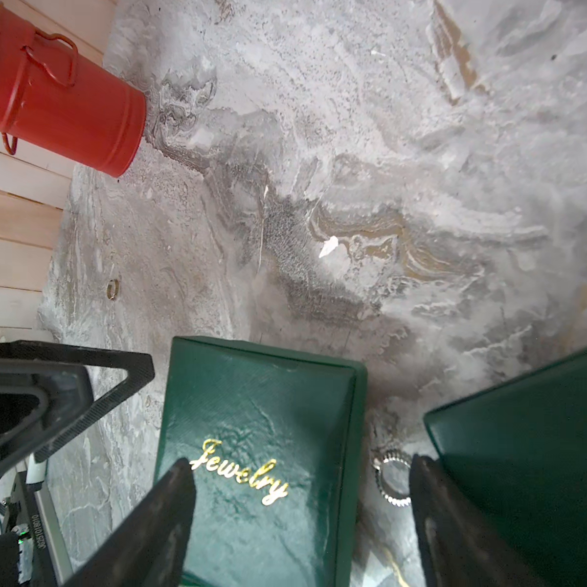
### Looking at the gripper, is the large green box near (278,402) off to its left or its right? Answer in a sentence.
Relative to my fingers, the large green box near (278,402) is on my left.

### Question for the scene: gripper goes 7cm ahead in its facing direction — is the large green box near (278,402) still beyond it? Return a boolean.
False

